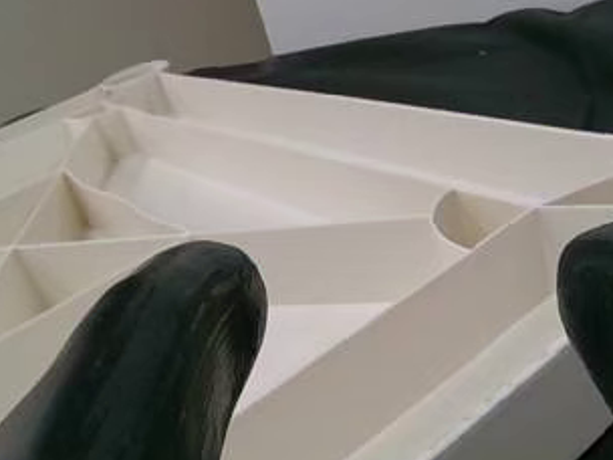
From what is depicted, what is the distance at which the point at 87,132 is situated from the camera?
0.498 metres

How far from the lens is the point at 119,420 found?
0.213ft

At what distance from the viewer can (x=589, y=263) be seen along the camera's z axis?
92 millimetres

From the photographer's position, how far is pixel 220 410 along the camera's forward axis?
0.273 ft

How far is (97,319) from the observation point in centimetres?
7.7

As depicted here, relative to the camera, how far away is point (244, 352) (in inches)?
3.68

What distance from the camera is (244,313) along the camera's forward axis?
0.302 feet

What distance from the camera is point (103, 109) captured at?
0.521m

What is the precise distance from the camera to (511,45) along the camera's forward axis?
53.8 cm
